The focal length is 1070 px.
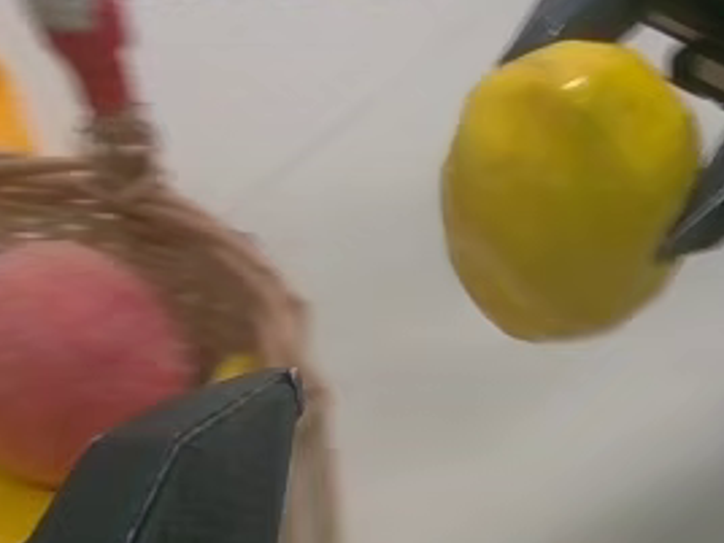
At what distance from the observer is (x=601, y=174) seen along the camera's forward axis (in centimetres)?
21.2

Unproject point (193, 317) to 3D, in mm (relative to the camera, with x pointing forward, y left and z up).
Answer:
(324, 48, -14)

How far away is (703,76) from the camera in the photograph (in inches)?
10.54

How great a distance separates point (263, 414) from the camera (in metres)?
0.09

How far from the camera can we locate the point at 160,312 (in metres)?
0.28

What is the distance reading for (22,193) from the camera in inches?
13.49

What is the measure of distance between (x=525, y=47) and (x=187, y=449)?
0.19 meters

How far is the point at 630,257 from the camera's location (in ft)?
0.73

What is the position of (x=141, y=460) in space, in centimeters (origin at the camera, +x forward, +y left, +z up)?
(7.6, 1.5, -1.3)

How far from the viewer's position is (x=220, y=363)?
1.033 ft

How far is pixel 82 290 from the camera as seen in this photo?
10.92 inches

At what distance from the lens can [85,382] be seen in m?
0.28

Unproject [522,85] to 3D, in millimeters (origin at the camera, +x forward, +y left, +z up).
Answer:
(216, -33, 38)

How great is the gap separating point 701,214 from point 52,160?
0.666ft
